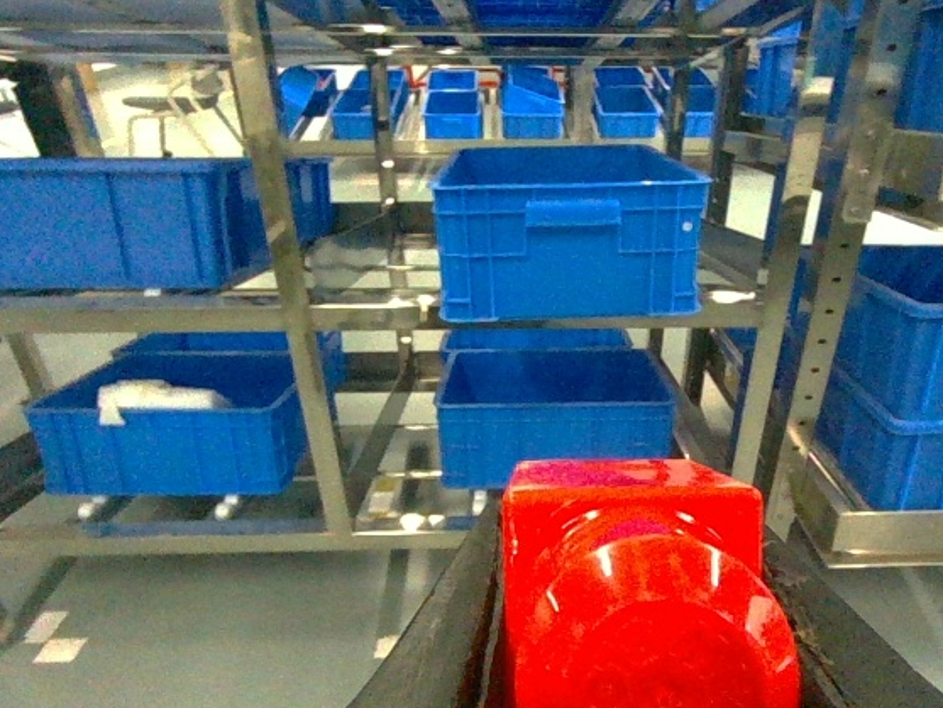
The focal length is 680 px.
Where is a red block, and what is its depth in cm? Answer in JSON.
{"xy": [652, 649], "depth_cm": 6.3}
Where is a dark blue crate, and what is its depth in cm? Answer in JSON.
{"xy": [562, 229], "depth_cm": 76.9}
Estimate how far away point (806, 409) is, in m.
1.052
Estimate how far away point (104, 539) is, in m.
1.108
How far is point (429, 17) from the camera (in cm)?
93.9
